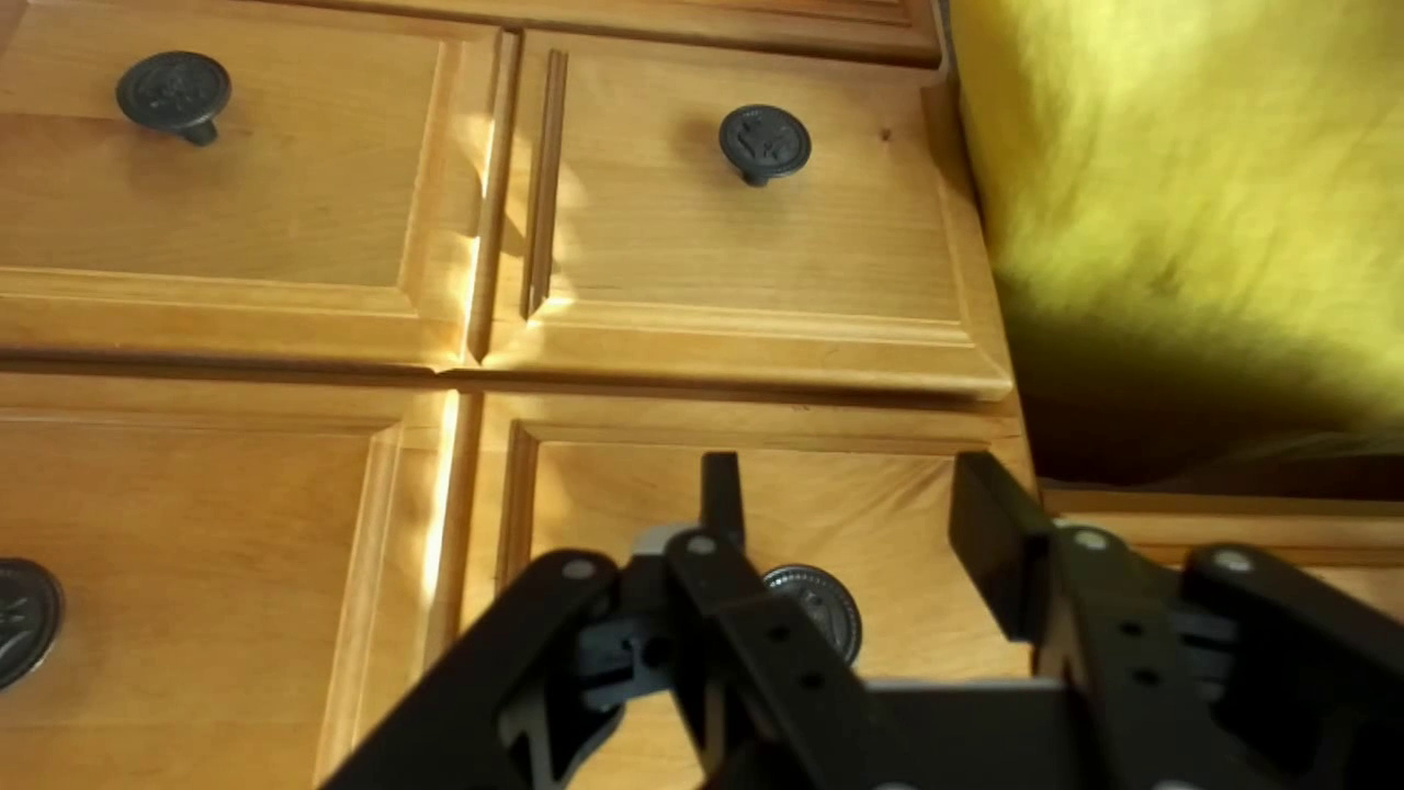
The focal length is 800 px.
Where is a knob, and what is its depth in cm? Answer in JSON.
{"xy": [830, 604], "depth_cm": 20.3}
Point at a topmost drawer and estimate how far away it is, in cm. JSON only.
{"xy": [625, 494], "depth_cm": 22.7}
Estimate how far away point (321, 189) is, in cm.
25.7
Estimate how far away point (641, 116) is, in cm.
28.9
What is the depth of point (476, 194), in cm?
26.7
